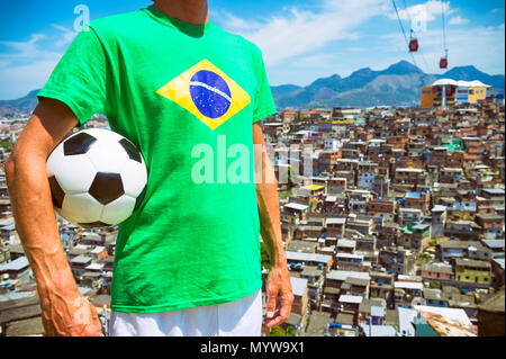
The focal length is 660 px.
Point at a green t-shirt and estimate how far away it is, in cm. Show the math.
Pixel: (178, 151)
Edge pixels: (148, 7), (207, 304)
Apparent size = √((207 - 148)² + (304 - 7)²) = 303 px
True size ≈ 66.0 cm
Distance from the camera = focal length · true size / apparent size = 660 · 66.0 / 303 = 143.8 cm
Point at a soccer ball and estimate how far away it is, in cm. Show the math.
Pixel: (96, 178)
Edge pixels: (47, 159), (143, 196)
Apparent size = √((143 - 47)² + (196 - 159)²) = 103 px
True size ≈ 22.0 cm
Distance from the camera = focal length · true size / apparent size = 660 · 22.0 / 103 = 141.0 cm
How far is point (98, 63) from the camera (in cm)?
136.6
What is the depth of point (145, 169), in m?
1.451
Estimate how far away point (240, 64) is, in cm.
160.7
